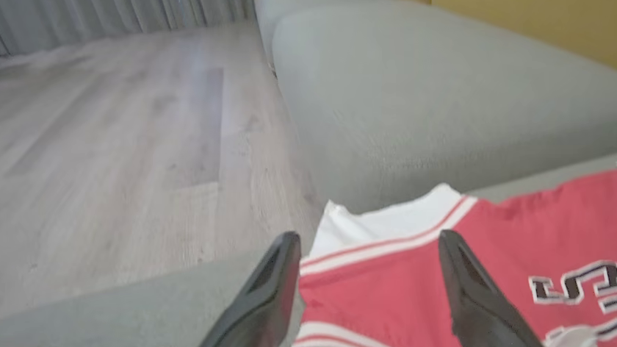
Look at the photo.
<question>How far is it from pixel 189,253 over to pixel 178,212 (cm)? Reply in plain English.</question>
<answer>Around 17.2 centimeters, point to point.</answer>
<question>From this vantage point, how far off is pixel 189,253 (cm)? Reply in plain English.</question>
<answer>Close to 87.0 centimeters.</answer>
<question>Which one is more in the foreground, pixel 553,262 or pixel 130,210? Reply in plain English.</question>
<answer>Pixel 553,262 is closer.</answer>
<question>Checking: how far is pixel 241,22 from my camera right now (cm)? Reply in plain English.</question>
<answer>About 312.1 centimeters.</answer>
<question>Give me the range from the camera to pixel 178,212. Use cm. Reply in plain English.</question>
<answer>Around 100.8 centimeters.</answer>
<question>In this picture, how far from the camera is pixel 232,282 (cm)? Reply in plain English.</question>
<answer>The camera is 27.3 centimeters from pixel 232,282.</answer>
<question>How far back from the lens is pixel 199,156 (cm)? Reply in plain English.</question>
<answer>Roughly 126.4 centimeters.</answer>
